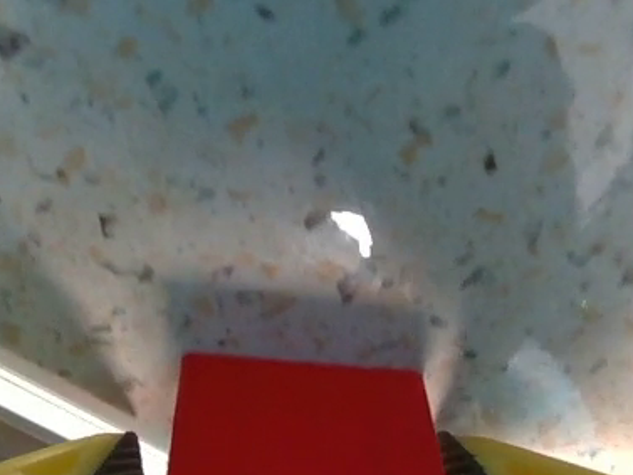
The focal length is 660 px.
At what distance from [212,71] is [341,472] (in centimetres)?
4.5

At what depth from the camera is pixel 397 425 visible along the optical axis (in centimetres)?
7.9

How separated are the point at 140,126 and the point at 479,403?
59mm

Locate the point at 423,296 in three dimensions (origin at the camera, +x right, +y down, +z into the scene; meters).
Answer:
(0.013, 0.007, 0.079)

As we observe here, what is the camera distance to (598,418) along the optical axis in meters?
0.095

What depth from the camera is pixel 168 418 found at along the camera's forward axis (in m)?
0.090

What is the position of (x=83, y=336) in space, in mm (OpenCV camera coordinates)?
(-29, 12, 80)

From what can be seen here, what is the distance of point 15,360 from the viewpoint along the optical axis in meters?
0.082

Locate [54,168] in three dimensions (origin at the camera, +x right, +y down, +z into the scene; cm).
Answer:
(-2.7, -0.7, 6.5)

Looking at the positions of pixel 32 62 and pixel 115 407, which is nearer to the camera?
pixel 32 62

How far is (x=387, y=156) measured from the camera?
0.219 feet

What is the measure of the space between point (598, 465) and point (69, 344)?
0.262 ft

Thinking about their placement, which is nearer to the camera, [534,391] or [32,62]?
[32,62]

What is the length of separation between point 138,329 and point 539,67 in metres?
0.053

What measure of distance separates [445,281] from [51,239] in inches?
1.77

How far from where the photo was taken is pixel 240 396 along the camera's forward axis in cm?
7.8

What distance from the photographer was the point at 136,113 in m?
0.062

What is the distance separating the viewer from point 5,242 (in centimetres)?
7.0

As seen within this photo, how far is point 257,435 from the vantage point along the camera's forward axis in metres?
0.075

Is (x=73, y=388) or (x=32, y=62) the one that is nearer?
(x=32, y=62)
